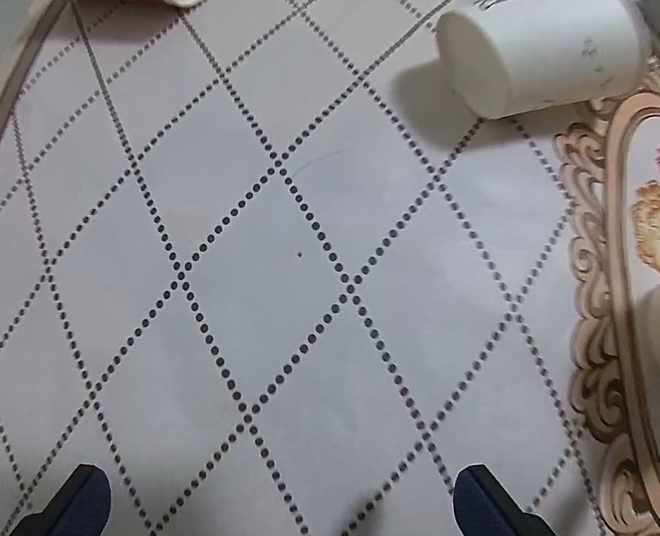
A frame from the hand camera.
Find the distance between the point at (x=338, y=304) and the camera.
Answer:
14.6 cm
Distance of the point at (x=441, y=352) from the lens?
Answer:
14.1 cm
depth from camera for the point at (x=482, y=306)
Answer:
14.6 cm
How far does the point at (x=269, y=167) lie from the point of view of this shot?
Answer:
16.1 cm
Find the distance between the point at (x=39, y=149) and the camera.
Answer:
16.7 cm
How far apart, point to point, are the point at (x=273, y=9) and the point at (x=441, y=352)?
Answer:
17.7 cm
